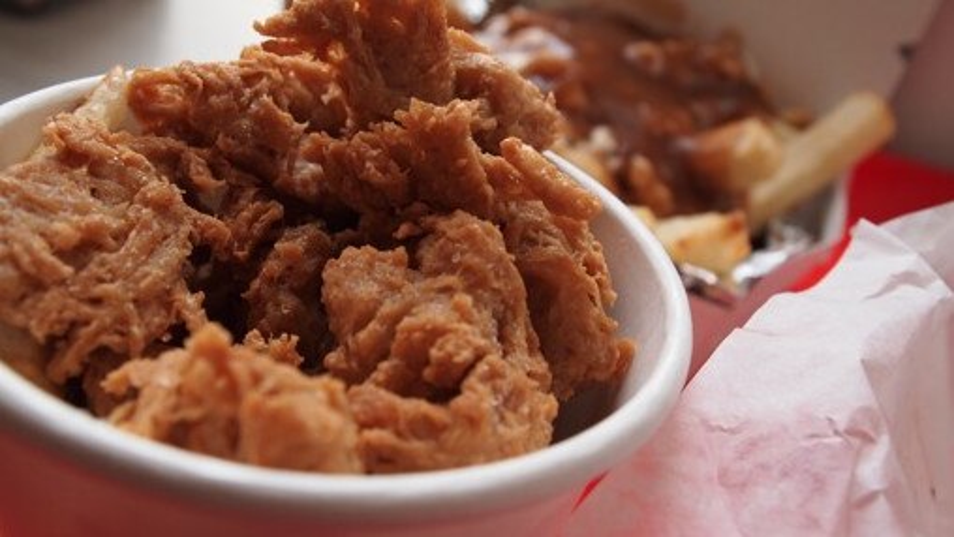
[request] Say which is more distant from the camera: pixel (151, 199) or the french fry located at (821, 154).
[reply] the french fry located at (821, 154)
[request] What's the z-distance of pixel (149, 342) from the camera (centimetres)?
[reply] 24.9 centimeters
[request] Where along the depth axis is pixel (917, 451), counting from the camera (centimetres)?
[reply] 30.8 centimeters
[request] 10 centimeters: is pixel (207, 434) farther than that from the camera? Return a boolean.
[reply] true
